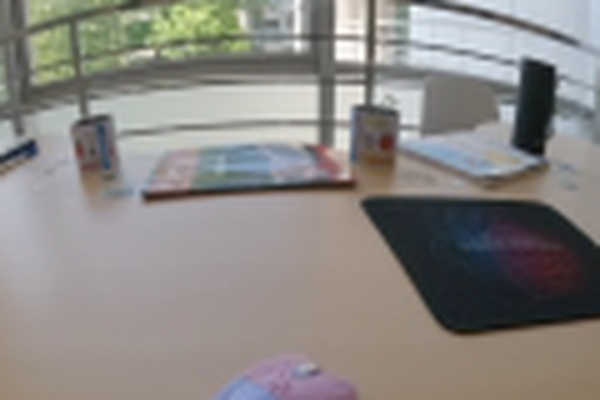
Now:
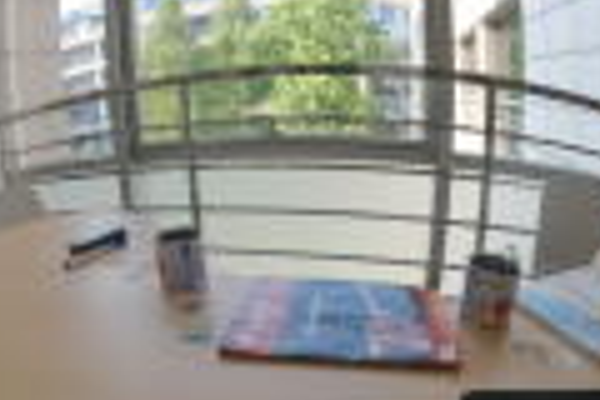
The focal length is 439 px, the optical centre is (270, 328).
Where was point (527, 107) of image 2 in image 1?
[412, 19]
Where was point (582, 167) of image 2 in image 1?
[471, 71]
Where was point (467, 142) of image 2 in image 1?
[350, 51]
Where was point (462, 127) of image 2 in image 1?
[344, 37]
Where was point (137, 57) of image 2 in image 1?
[26, 7]
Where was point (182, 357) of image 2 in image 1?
[108, 212]
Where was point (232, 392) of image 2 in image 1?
[159, 219]
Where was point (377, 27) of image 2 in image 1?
out of view
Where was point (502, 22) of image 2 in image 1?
out of view
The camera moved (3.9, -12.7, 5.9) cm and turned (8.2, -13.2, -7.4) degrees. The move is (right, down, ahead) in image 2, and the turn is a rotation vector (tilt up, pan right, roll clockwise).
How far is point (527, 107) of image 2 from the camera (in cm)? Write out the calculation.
Match in image 1: (412, 19)
Lens distortion: too large to triangulate
Depth ≈ 139.8 cm
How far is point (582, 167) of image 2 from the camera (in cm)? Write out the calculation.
Match in image 1: (471, 71)
Lens distortion: too large to triangulate
Depth ≈ 145.6 cm
